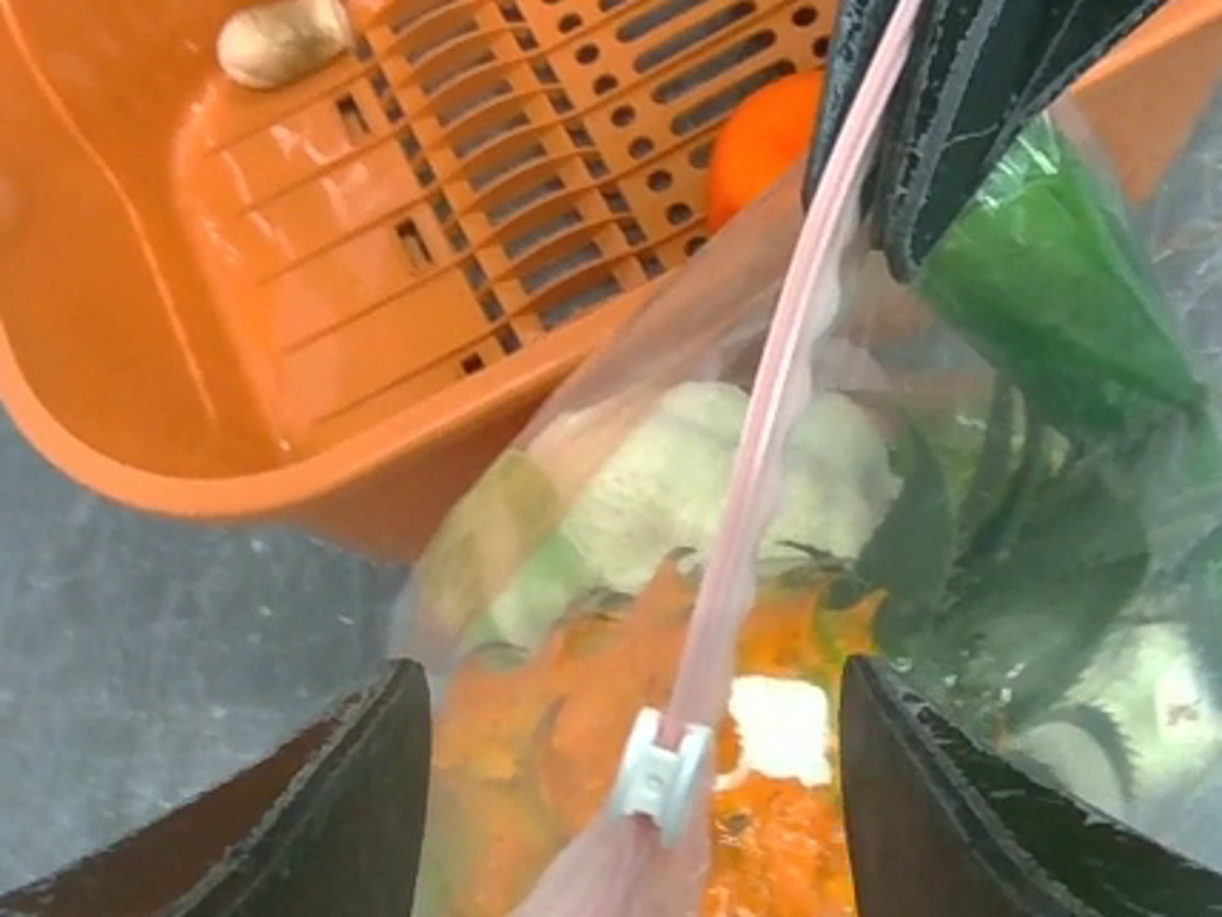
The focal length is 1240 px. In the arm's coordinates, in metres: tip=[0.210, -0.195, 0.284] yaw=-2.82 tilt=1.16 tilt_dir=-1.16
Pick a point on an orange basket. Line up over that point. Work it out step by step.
Orange basket: pixel (294, 274)
Spot straight below the gripper: (802, 803)
Error right in the image ≈ -0.182 m
Error up in the image ≈ 0.199 m
Image right, in the arm's axes = (cos(yaw), sin(yaw)) = (cos(-2.82), sin(-2.82)) = (-0.949, -0.316)
Image up, in the arm's axes = (-sin(yaw), cos(yaw)) = (0.316, -0.949)
Move = error right * image right + error up * image up = -0.182 * (-0.949, -0.316) + 0.199 * (0.316, -0.949) = (0.236, -0.131) m
Target = tip + move = (0.210, -0.195) + (0.236, -0.131) = (0.446, -0.326) m
Distance to move = sqrt(0.236^2 + (-0.131)^2) = 0.270 m
Already lined up (within 0.02 m)? 0.270 >= 0.02, so no
